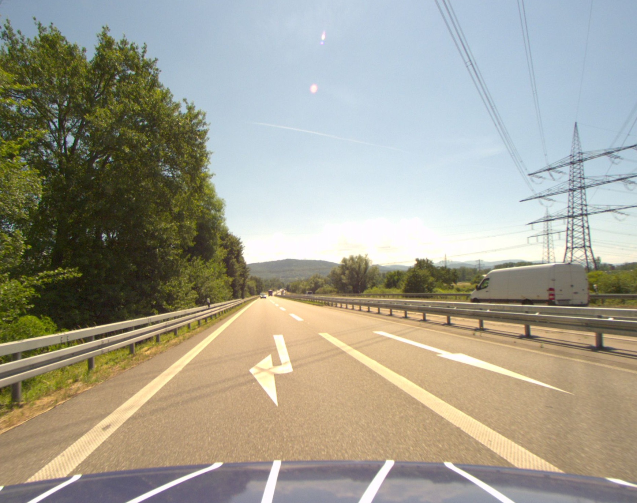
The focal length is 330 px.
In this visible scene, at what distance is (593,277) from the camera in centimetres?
1601

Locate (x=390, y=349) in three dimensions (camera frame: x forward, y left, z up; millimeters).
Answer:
(9085, -1861, -2684)

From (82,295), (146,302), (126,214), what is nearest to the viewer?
(82,295)

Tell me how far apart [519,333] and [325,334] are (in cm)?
641

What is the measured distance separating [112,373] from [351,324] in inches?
433

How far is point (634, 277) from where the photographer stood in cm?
1600

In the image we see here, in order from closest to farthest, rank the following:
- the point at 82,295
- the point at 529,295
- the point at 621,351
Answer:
the point at 621,351
the point at 82,295
the point at 529,295

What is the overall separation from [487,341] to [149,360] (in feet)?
31.5

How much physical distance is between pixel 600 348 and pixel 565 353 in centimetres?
61

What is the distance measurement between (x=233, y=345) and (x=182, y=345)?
5.55 feet

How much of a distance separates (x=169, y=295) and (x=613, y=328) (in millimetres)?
19183

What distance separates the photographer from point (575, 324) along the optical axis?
8309 millimetres

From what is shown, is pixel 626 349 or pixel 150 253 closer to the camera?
pixel 626 349

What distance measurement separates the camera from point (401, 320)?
17.4 metres

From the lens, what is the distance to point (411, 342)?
10279 mm

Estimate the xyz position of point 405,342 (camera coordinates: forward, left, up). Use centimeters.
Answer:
(1023, -253, -278)

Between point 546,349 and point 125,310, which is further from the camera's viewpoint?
point 125,310

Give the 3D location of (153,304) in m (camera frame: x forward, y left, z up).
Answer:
(15.56, 8.34, -2.60)

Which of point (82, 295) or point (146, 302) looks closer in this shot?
point (82, 295)

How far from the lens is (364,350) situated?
352 inches

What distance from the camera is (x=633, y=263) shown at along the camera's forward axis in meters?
16.2

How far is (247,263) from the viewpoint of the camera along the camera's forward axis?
67417 millimetres

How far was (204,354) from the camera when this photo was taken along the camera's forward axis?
28.0ft
